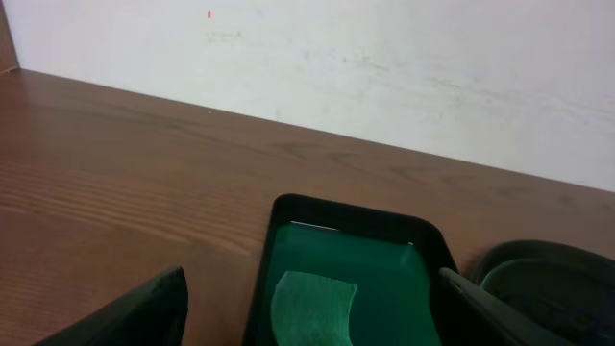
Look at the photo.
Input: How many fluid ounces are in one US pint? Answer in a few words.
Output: 16 fluid ounces
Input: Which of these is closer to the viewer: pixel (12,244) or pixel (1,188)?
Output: pixel (12,244)
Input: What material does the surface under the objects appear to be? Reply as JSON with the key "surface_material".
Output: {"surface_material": "wood"}
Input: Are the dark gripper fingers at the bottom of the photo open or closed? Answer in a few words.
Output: Open, fingers apart
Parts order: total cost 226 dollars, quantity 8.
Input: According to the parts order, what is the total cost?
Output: The total cost is 226 dollars.
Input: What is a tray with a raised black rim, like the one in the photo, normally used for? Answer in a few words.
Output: Holding or carrying items
